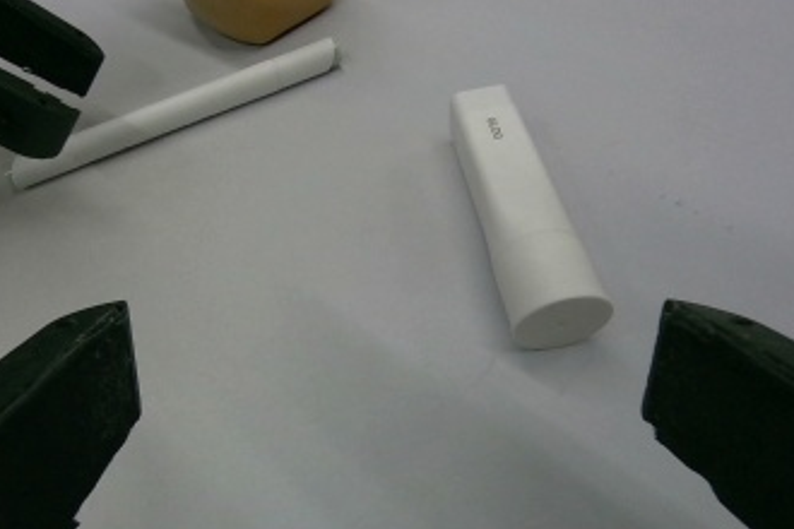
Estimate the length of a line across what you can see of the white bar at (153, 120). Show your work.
Actual size ≈ 14.3 cm
Edge pixels: (10, 176), (335, 51)
Apparent size = √((335 - 10)² + (176 - 51)²) = 348 px
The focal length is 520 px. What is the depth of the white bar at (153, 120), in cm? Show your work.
Distance = focal length × actual size / apparent size = 520 × 14.3 / 348 = 21.4 cm
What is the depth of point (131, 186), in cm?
20.5
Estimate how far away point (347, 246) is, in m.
0.17
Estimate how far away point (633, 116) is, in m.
0.18
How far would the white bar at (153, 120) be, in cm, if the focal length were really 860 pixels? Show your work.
Distance = focal length × actual size / apparent size = 860 × 14.3 / 348 = 35.3 cm
